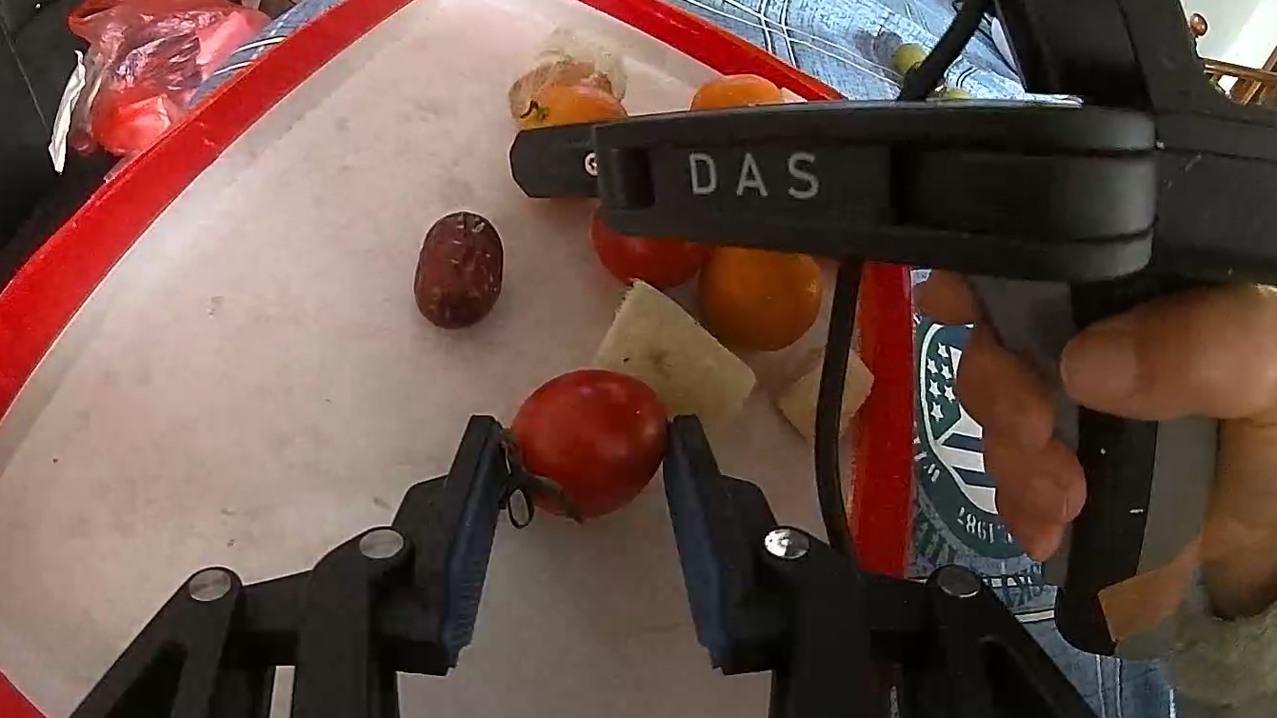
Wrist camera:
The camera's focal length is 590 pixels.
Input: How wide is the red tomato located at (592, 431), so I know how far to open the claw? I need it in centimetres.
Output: around 2.7 cm
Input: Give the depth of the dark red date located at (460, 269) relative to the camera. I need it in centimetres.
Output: around 13.3 cm
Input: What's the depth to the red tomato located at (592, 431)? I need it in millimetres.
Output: around 104 mm
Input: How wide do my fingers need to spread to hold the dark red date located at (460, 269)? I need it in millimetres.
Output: around 20 mm
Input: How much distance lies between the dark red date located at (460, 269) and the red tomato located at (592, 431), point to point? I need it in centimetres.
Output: around 5.1 cm
